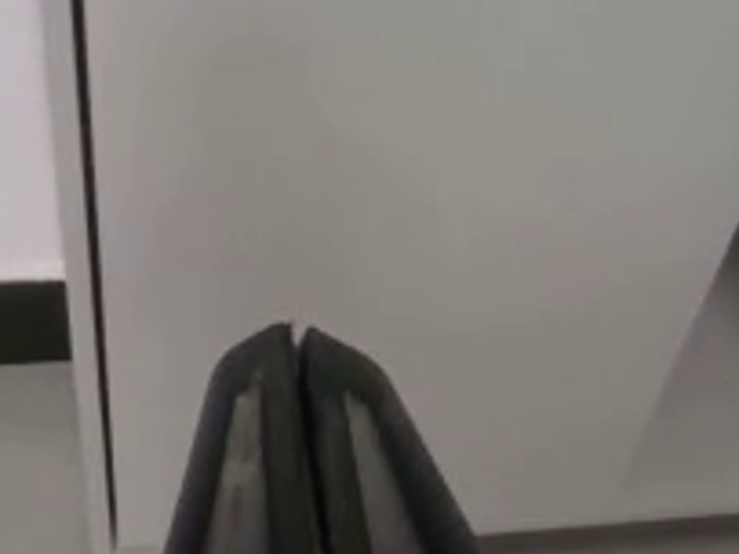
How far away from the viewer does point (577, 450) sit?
Point (577, 450) sits about 23.5 inches away.
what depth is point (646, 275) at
20.5 inches or so.
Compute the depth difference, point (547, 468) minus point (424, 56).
Something like 7.2 inches.
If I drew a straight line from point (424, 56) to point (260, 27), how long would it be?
roughly 2.3 inches
